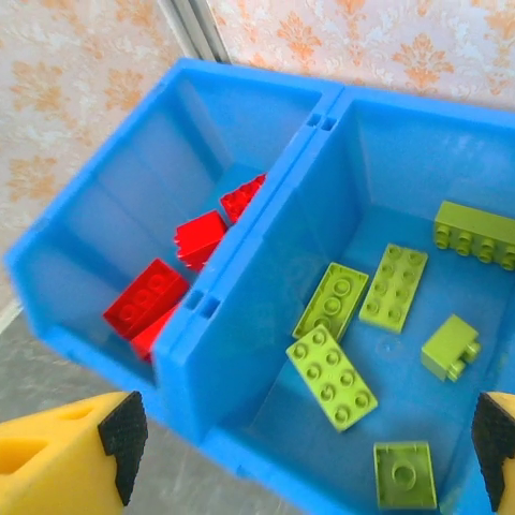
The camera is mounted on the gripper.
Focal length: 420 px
To stop the red lego at 158,289 from being pushed sideways into the yellow-green plastic brick at 332,378, which side of the red lego at 158,289 should a stopper go on, left or right, as the camera sees it? right
Which side of the gripper, from the camera's view, would a correct description put the red lego at 158,289 on, left or right? left
After a horizontal flip of the image, would the yellow-green plastic brick at 332,378 sit on the right side of the yellow-green lego at 491,236? yes
For someone behind the camera facing the same way, is the yellow-green lego at 491,236 on their left-hand side? no
Trimming the image from the bottom edge upward, which of the yellow-green plastic brick at 332,378 or the red lego at 158,289 stays visible longer? the red lego
